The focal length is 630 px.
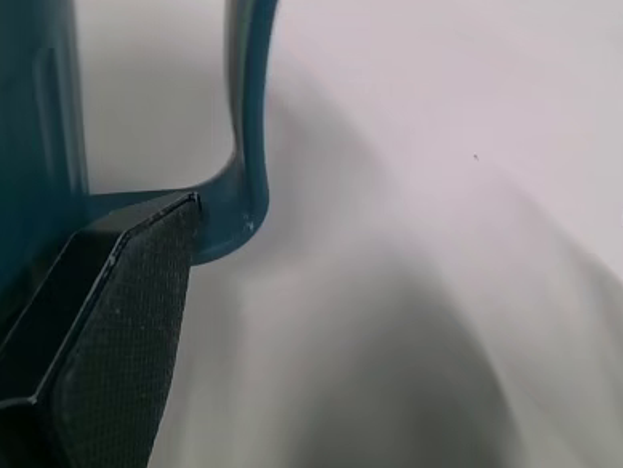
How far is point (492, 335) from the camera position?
0.131 metres

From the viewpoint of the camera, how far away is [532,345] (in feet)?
0.431

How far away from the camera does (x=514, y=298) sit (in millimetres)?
139

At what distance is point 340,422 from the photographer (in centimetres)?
11.4

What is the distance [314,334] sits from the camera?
0.404 feet

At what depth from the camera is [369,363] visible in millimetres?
122

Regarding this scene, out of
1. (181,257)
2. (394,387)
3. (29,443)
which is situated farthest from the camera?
(394,387)

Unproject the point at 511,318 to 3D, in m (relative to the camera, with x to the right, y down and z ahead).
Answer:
(0.043, 0.018, 0.135)

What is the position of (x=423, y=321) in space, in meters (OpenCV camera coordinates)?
(0.023, 0.018, 0.130)

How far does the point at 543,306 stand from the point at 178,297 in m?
0.086

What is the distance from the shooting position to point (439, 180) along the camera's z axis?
0.530 feet

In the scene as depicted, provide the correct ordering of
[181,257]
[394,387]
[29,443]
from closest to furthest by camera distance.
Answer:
[29,443] < [181,257] < [394,387]

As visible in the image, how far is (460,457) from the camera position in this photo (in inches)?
4.43

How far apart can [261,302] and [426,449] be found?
0.132 feet

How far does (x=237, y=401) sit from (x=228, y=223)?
3.2 centimetres

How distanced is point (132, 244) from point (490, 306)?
0.285 feet

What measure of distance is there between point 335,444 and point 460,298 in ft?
0.142

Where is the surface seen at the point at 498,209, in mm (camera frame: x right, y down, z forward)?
(47, -6, 158)

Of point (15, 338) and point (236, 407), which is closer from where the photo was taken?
point (15, 338)

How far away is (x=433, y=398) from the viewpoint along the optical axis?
0.392ft

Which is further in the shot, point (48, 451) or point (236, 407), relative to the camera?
point (236, 407)

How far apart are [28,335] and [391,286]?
0.278ft

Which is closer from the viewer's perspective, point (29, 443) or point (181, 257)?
point (29, 443)
